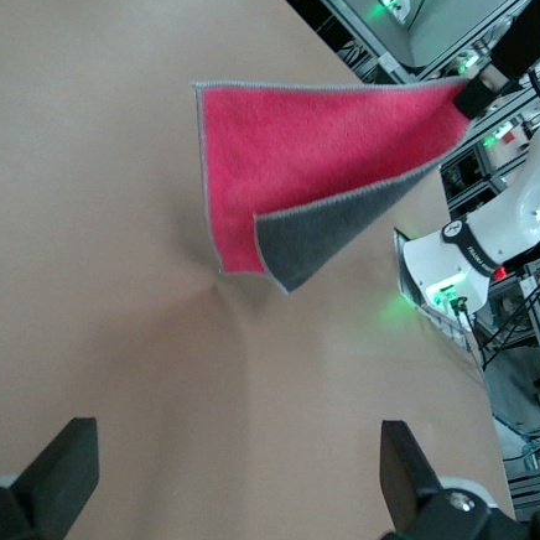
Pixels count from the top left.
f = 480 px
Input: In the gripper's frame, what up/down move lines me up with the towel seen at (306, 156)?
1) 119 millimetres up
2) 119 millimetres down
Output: 1)
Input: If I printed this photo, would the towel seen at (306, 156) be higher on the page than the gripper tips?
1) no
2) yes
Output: 2)
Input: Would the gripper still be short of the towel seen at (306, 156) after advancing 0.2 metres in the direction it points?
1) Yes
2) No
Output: 1)
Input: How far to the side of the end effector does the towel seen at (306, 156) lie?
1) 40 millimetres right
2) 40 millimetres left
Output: 1)
